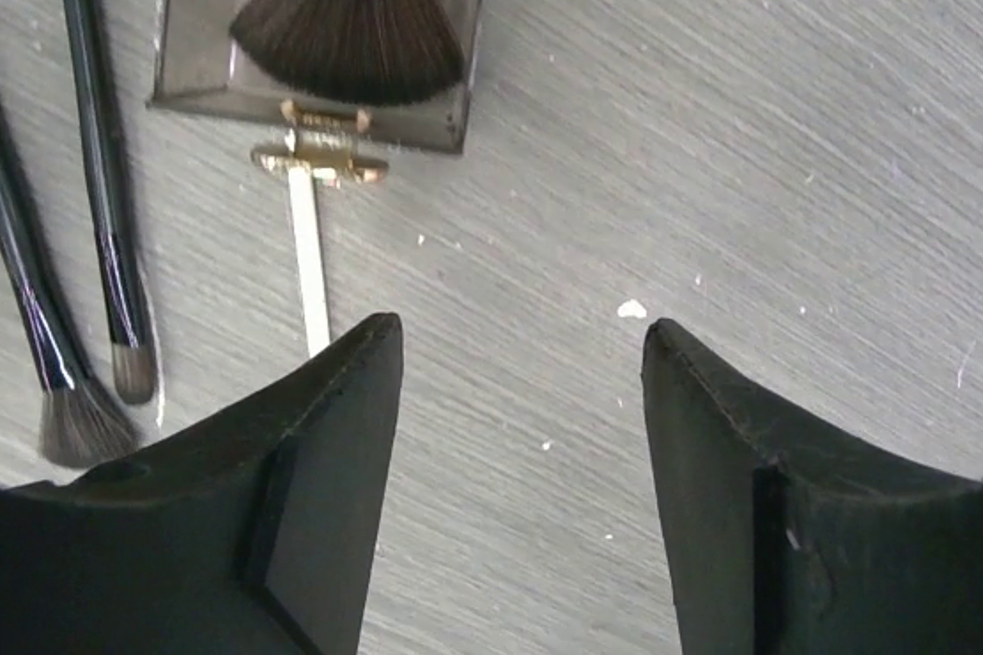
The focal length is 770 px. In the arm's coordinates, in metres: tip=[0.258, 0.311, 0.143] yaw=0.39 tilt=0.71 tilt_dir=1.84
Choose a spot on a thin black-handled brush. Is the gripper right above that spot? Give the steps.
Thin black-handled brush: at (91, 436)
Spot straight below the gripper: (484, 229)
Gap right in the picture ≈ -0.140 m
Gap up in the picture ≈ -0.069 m
Picture right, in the arm's axes = (cos(yaw), sin(yaw)) = (cos(0.39), sin(0.39)) = (0.925, 0.380)
Picture up, in the arm's axes = (-sin(yaw), cos(yaw)) = (-0.380, 0.925)
Move = gap right × picture right + gap up × picture up = -0.140 × (0.925, 0.380) + (-0.069) × (-0.380, 0.925) = (-0.103, -0.117) m
New position = tip + move = (0.258, 0.311) + (-0.103, -0.117) = (0.155, 0.194) m
Length of the move = √((-0.103)² + (-0.117)²) = 0.156 m
Lined up (within 0.02 m)? 0.156 ≥ 0.02, so no
